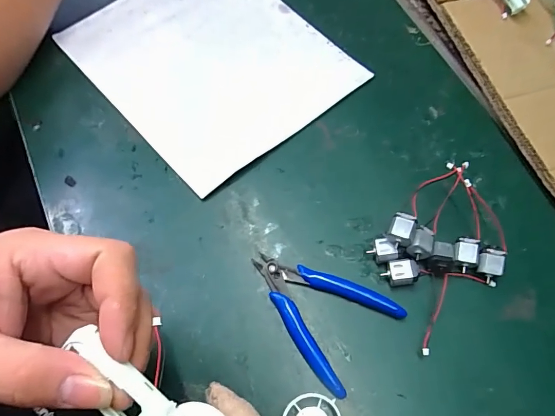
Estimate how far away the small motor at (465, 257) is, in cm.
31.3
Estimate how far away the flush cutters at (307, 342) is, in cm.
29.8
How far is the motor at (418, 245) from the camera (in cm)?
30.9
